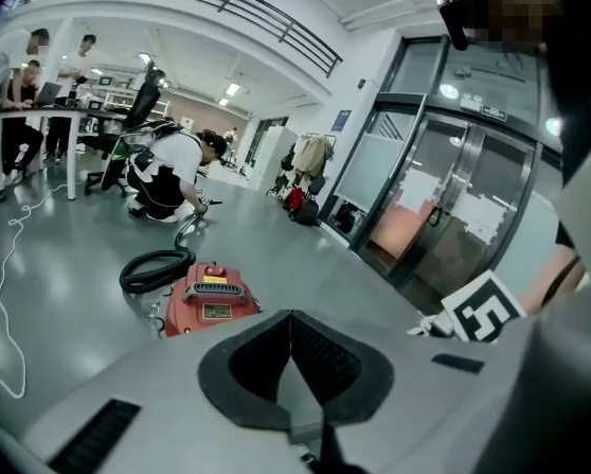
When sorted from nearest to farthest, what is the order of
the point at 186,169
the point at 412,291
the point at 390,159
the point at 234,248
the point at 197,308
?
the point at 197,308, the point at 186,169, the point at 234,248, the point at 412,291, the point at 390,159

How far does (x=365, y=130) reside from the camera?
2.449 meters

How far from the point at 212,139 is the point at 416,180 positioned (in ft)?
8.021

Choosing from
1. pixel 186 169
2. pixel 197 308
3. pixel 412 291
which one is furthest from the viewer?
pixel 412 291

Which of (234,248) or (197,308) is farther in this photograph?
(234,248)

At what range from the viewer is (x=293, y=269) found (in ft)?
4.599

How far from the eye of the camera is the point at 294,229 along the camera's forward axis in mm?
2332

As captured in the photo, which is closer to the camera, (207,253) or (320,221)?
(207,253)

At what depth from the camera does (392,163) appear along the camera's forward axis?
209.9 cm

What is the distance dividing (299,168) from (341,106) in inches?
62.77

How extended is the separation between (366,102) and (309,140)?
1286mm

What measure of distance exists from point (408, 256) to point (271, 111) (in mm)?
5924

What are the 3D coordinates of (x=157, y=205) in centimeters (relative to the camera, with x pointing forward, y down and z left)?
(102.7, -24.8, 111.6)

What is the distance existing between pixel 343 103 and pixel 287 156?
155.2 centimetres

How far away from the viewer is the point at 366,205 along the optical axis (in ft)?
7.993

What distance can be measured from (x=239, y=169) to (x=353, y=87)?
502.0 cm

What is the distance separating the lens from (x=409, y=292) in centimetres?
177.8

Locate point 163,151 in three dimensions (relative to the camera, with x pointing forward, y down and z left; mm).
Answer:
(834, -598, 924)

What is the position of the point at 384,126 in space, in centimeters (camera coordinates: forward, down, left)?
(220.6, -186.8, -155.4)

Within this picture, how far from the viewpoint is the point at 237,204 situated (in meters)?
2.243

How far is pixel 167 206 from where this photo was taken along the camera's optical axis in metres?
1.079

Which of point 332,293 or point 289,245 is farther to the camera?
point 289,245

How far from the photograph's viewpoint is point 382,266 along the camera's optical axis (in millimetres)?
2145
